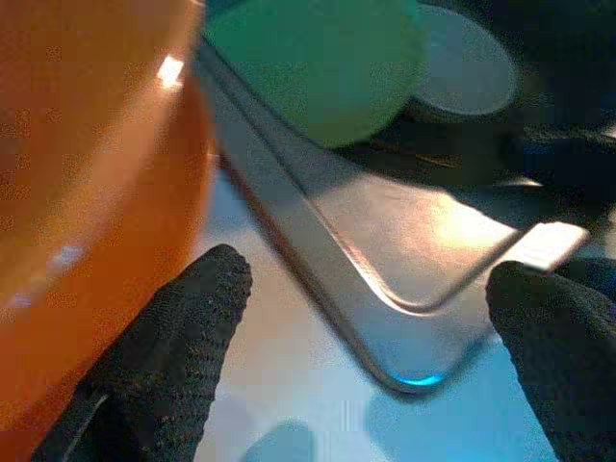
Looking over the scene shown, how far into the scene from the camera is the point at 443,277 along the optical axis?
15.5 cm

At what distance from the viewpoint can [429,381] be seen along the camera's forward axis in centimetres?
13.8

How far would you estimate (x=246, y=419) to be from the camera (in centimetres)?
12.3

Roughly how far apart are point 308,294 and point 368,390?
3.9 centimetres

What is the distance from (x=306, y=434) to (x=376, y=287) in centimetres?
5.6

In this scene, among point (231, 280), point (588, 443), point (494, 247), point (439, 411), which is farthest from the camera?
point (494, 247)

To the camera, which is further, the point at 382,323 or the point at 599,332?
the point at 382,323

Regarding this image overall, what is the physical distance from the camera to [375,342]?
139 millimetres

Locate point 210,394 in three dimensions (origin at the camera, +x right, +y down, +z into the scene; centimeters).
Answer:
(-2.0, 3.2, 7.5)

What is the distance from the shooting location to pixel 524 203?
0.18 metres

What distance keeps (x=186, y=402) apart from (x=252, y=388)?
0.07 m

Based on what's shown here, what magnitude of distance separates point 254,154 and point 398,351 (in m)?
0.10

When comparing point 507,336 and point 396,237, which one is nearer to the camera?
point 507,336

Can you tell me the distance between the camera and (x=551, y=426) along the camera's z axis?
0.07 metres

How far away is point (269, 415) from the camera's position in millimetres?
125

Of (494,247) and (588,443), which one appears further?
(494,247)

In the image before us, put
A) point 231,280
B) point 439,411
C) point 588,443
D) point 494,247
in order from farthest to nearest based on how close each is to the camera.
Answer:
point 494,247, point 439,411, point 231,280, point 588,443

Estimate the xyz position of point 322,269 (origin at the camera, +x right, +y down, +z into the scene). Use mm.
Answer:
(5, 15, 146)

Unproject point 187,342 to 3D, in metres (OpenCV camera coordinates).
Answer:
(-0.021, 0.019, 0.067)

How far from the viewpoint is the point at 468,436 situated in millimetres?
133

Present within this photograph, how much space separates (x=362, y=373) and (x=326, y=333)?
18 millimetres

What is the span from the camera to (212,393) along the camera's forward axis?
7.7 centimetres

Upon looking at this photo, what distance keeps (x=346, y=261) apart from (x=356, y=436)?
60 mm
